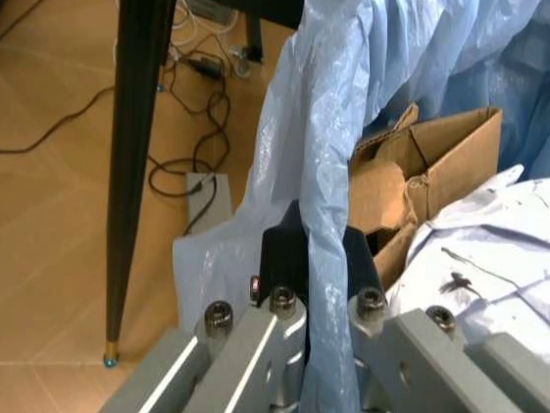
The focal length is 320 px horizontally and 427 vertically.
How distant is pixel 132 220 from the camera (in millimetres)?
499

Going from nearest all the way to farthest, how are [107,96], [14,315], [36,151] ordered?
[14,315] → [36,151] → [107,96]

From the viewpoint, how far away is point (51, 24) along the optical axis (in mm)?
1207

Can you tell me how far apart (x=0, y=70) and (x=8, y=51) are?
0.073 metres

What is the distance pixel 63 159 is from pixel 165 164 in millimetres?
290

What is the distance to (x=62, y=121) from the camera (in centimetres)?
103.1

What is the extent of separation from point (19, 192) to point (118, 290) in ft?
1.713

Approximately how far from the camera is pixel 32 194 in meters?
0.895

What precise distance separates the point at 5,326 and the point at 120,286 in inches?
14.87

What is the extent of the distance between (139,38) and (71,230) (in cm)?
70.7

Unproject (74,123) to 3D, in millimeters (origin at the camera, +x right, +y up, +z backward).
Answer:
(-644, 200, -1040)

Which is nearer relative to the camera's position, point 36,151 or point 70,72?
point 36,151

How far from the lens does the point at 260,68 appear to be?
4.857ft

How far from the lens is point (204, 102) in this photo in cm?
127.2

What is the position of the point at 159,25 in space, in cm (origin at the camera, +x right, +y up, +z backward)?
(-11.9, 14.0, -33.5)

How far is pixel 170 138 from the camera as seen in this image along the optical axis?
1134mm

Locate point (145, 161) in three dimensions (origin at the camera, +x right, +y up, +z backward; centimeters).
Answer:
(-18.0, 4.7, -45.0)

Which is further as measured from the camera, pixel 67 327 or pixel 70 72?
pixel 70 72

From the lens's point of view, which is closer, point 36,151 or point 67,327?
point 67,327

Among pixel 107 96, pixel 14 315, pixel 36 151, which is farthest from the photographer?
pixel 107 96

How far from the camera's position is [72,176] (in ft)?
3.131

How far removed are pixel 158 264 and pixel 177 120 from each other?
0.454 metres

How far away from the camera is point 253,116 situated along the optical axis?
1317 millimetres
